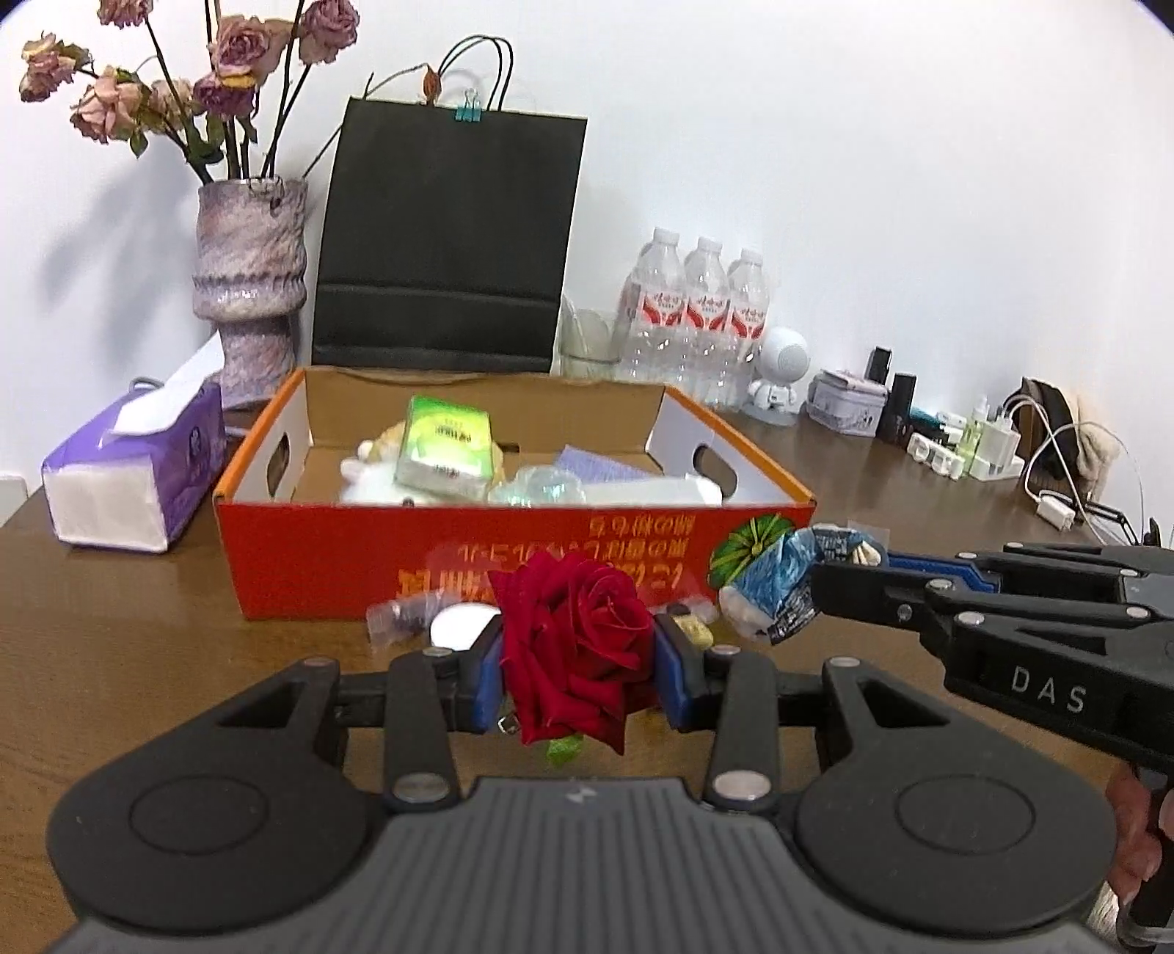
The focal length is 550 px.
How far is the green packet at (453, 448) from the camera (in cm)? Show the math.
Physical size ≈ 5.1 cm
Edge pixels: (403, 439), (492, 456)
Size in pixels = sqrt((492 - 403)^2 + (456 - 439)^2) = 91 px
Depth = focal length * physical size / size in pixels = 550 * 5.1 / 91 = 30.8 cm
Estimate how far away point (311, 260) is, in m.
0.540
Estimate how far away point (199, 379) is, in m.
0.308
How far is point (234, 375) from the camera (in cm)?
49.1
